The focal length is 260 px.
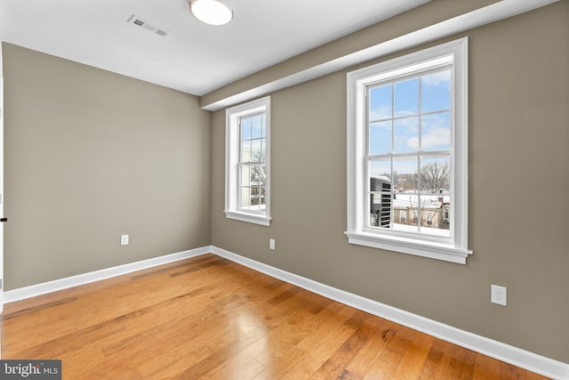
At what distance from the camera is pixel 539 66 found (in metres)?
1.70

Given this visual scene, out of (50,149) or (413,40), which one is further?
(50,149)

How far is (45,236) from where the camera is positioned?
9.19 ft

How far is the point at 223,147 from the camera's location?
414 cm

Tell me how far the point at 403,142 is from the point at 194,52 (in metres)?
2.32

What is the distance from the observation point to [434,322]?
2082mm

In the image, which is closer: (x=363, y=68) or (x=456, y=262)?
(x=456, y=262)

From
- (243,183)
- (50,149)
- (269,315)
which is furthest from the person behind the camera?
(243,183)

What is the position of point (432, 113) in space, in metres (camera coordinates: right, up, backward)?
(1.26, 0.65, -2.21)

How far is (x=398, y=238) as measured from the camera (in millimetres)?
2355

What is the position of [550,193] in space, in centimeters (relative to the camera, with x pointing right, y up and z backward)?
(172, -2, -167)

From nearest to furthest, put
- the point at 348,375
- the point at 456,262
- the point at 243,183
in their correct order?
1. the point at 348,375
2. the point at 456,262
3. the point at 243,183

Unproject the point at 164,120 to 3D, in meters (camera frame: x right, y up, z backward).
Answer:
(-1.74, 1.00, -3.74)

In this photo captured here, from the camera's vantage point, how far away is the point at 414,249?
2.19 metres

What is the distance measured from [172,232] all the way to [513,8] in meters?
4.27

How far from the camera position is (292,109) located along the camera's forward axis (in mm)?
3109

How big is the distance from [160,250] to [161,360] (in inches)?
86.8

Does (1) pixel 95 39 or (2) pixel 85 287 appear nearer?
(1) pixel 95 39

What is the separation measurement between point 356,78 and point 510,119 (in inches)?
50.8

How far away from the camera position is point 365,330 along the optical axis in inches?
84.9

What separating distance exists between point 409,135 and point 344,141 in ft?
1.97

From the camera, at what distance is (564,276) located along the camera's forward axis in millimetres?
1630

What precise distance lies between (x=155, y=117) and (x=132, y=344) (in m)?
2.84
